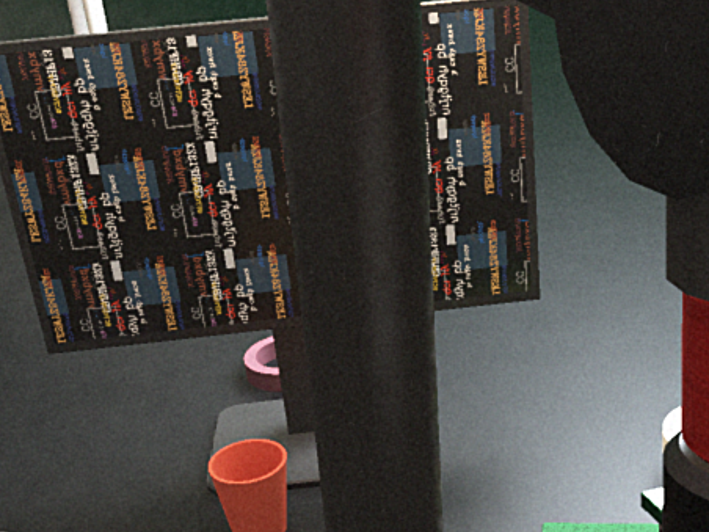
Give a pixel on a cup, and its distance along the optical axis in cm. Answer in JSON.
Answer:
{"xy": [258, 498], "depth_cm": 102.4}

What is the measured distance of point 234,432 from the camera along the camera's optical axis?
4.027 ft

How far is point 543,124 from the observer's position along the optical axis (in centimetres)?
215.8

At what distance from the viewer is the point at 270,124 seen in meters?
1.062

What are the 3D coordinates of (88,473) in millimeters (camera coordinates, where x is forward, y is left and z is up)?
(1206, 281, -220)

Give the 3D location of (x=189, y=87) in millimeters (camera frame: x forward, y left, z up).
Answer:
(1046, 150, 164)

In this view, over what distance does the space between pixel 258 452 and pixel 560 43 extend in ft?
2.776

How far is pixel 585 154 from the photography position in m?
1.973

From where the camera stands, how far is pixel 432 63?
104.2 centimetres

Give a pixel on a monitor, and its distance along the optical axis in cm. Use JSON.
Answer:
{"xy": [201, 187], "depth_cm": 108.5}

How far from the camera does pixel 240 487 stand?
101.6 centimetres

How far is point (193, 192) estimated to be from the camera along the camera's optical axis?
108.7 cm

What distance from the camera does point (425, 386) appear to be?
1.698 feet
